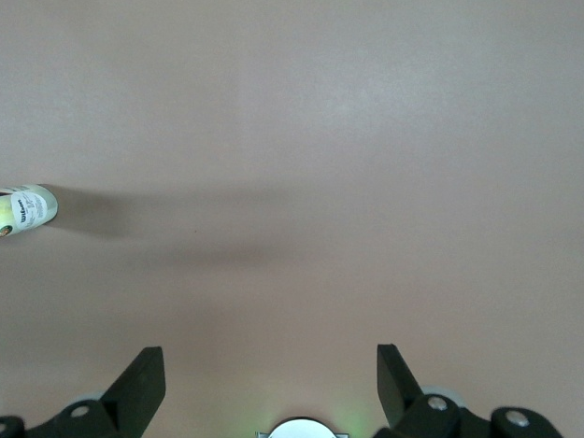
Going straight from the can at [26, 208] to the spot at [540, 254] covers 85.2cm.
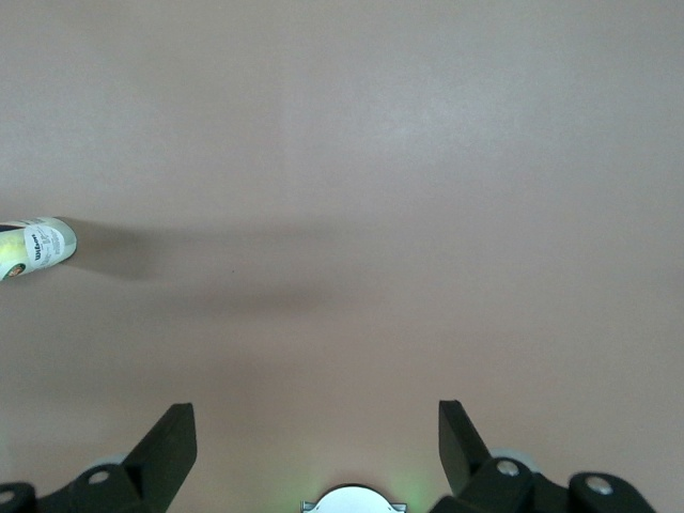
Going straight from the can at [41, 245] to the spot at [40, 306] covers 16.3cm.
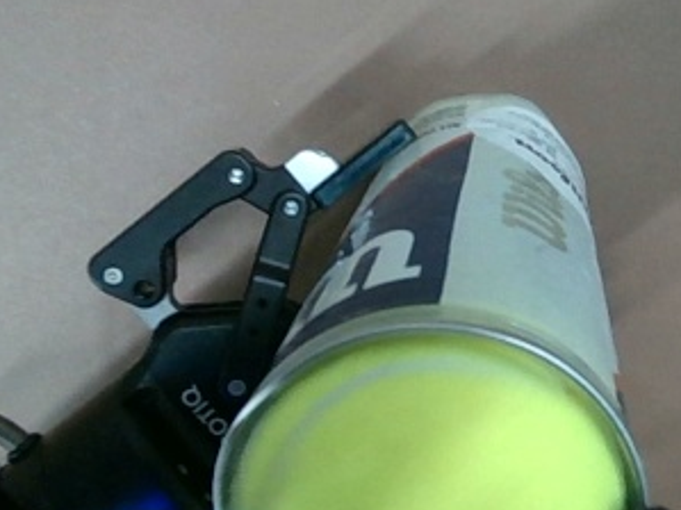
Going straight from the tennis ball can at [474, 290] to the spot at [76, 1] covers 25.7cm.
